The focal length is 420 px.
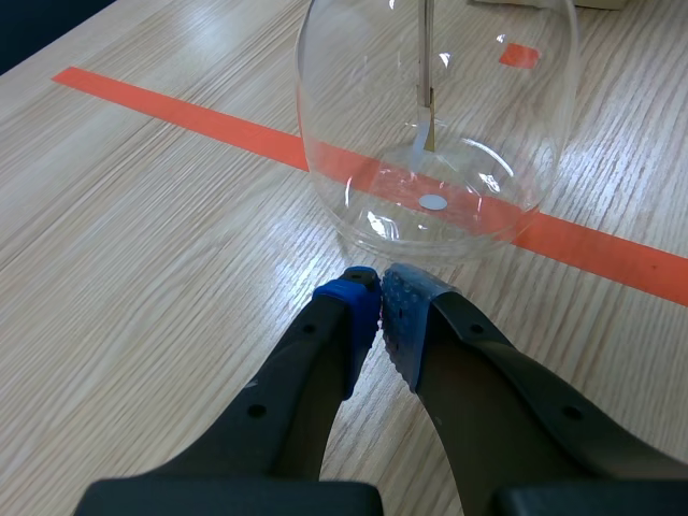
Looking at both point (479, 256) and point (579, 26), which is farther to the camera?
point (579, 26)

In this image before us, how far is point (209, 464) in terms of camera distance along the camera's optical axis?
0.057 m

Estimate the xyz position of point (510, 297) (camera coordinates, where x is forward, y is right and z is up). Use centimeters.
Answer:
(15.5, 6.0, -1.1)

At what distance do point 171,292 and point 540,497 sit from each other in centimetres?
17.2

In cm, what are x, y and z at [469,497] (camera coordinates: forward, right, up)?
(8.9, 2.6, -4.9)

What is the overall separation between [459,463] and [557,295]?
8.5cm

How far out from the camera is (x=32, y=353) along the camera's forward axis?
182mm

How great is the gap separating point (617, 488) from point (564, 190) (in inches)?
6.14

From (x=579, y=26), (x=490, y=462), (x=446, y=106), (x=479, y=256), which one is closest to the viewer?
(x=490, y=462)

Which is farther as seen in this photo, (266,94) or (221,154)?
(266,94)

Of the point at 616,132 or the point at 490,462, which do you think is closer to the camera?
the point at 490,462

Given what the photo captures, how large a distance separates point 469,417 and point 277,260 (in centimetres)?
11.8

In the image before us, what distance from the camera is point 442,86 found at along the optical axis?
233 mm

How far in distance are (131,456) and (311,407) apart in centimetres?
10.7

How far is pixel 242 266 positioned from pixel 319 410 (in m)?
0.114

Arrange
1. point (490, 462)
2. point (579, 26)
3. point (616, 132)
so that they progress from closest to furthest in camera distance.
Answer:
point (490, 462), point (616, 132), point (579, 26)

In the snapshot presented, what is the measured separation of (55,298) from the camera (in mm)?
198

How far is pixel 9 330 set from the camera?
192 millimetres

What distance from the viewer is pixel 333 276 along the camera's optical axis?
17.5cm

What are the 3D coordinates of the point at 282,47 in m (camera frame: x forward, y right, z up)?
(0.292, -0.045, 0.152)

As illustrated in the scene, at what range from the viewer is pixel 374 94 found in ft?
0.793

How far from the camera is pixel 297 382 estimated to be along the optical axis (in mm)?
73

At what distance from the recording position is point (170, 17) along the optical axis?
36.0 centimetres
